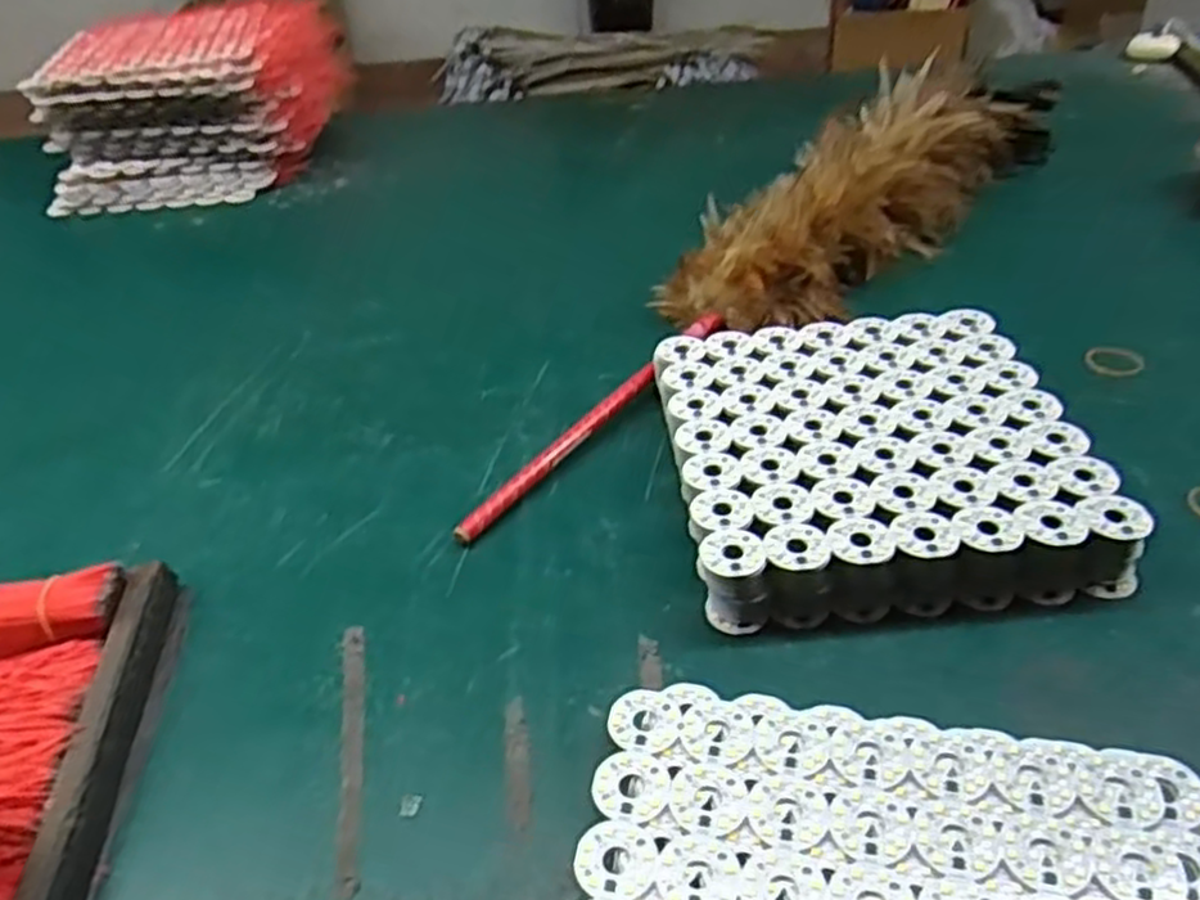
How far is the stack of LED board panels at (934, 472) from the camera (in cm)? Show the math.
Edges: (695, 561), (1153, 515)
Physical size ≈ 26.2 cm
Apparent size = √((1153 - 695)² + (561 - 515)²) = 460 px
Focal length ≈ 900 px
Distance = focal length · physical size / apparent size = 900 · 26.2 / 460 = 51.3 cm
